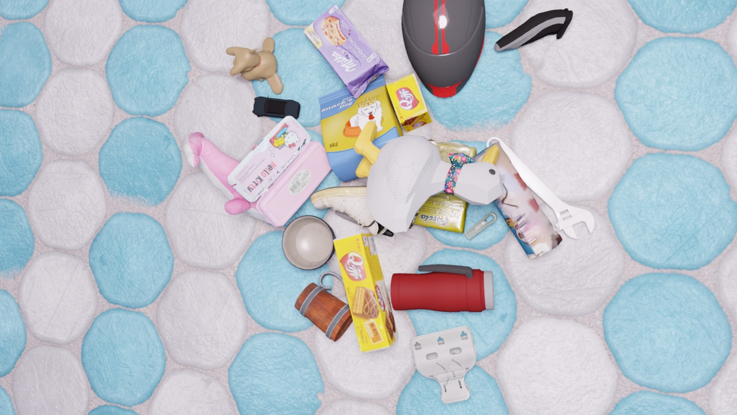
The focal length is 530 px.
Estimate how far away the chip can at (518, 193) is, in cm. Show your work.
Opposite edges: (484, 149), (548, 252)
Actual span across the line of sight: about 23.4 cm
Span in the image = sqrt((548 - 484)^2 + (252 - 149)^2) = 121 px
Depth = focal length * actual span / span in the image = 530 * 23.4 / 121 = 102.5 cm
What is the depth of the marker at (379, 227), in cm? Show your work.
Opposite edges: (336, 211), (392, 236)
Actual span across the line of sight: about 13.1 cm
Span in the image = sqrt((392 - 336)^2 + (236 - 211)^2) = 61 px
Depth = focal length * actual span / span in the image = 530 * 13.1 / 61 = 113.8 cm
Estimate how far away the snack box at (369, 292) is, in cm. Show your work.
Opposite edges: (353, 236), (380, 349)
Actual span across the line of sight: about 23.8 cm
Span in the image = sqrt((380 - 353)^2 + (349 - 236)^2) = 116 px
Depth = focal length * actual span / span in the image = 530 * 23.8 / 116 = 108.7 cm
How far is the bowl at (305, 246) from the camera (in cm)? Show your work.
Opposite edges: (308, 215), (308, 270)
Actual span across the line of sight: about 11.8 cm
Span in the image = 270 - 215 = 55 px
Depth = focal length * actual span / span in the image = 530 * 11.8 / 55 = 113.7 cm
